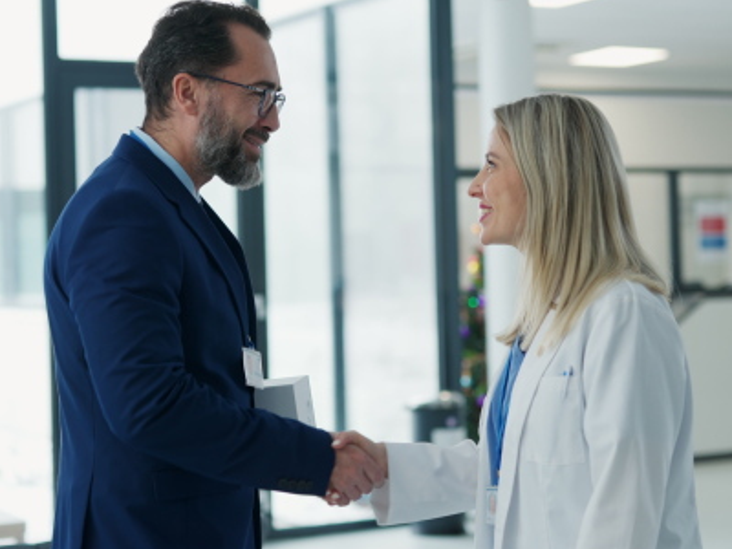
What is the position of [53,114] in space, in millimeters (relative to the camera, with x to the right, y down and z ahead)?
(-1524, -782, 6476)

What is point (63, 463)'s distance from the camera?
225 cm

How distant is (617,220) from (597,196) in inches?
2.1

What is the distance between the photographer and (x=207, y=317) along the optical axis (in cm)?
217

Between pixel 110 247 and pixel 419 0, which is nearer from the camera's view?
pixel 110 247

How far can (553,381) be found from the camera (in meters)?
2.14

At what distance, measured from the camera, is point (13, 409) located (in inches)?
250

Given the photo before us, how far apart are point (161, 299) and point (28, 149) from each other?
15.3ft

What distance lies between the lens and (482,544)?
231 cm

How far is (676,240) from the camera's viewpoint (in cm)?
1061

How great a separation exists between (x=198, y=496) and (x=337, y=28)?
17.7 feet

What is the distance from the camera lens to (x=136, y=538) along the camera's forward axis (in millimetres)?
2094

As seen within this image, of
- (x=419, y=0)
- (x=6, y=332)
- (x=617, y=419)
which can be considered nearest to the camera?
(x=617, y=419)

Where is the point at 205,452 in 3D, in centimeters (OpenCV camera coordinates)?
(-25, 28, 208)

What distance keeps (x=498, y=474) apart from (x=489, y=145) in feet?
1.91

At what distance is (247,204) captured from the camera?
7.01 metres

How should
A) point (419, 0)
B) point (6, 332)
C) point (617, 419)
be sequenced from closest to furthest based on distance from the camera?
point (617, 419) → point (6, 332) → point (419, 0)

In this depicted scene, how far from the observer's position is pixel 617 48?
34.2ft

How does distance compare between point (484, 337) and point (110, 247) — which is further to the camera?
point (484, 337)

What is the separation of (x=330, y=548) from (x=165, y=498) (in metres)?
4.90

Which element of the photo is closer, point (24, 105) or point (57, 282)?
point (57, 282)

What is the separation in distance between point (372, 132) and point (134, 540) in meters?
5.43

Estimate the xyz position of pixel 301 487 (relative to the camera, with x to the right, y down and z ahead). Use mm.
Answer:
(-109, 357, 2227)
